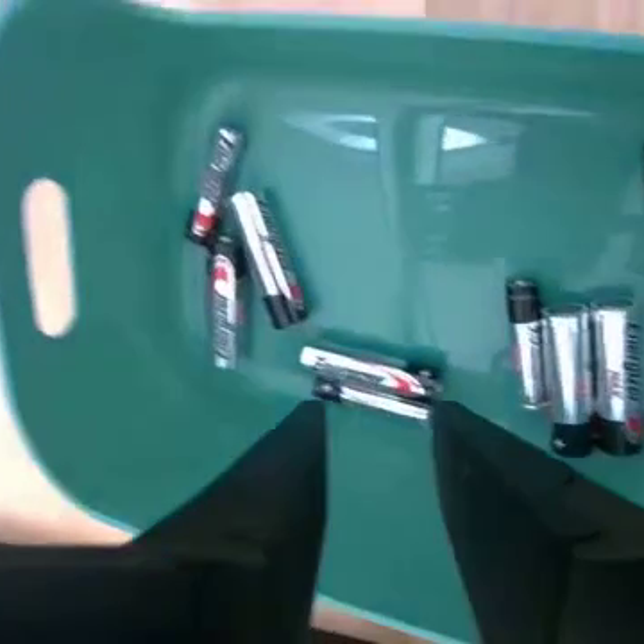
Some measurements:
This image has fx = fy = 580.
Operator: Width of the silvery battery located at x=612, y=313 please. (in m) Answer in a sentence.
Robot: The width of the silvery battery located at x=612, y=313 is 0.013 m.
